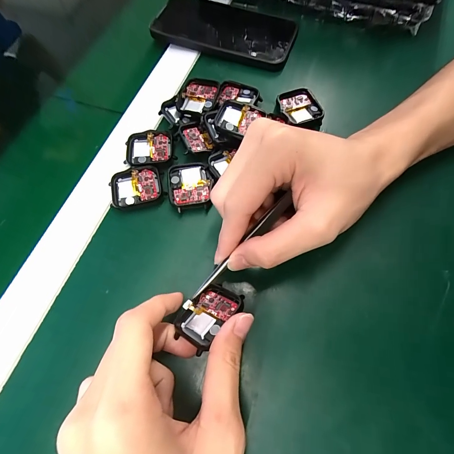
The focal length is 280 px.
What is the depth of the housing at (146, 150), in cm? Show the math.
Endpoints: (126, 149), (173, 149)
True size ≈ 4.4 cm
Apparent size = 173 - 126 = 47 px
Depth = focal length · true size / apparent size = 280 · 4.4 / 47 = 26.2 cm
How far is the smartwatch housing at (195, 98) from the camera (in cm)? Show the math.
Endpoints: (178, 95), (217, 95)
True size ≈ 3.8 cm
Apparent size = 217 - 178 = 39 px
Depth = focal length · true size / apparent size = 280 · 3.8 / 39 = 27.3 cm
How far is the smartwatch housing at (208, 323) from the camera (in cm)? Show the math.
Endpoints: (244, 297), (196, 353)
True size ≈ 5.2 cm
Apparent size = √((244 - 196)² + (353 - 297)²) = 74 px
Depth = focal length · true size / apparent size = 280 · 5.2 / 74 = 19.7 cm
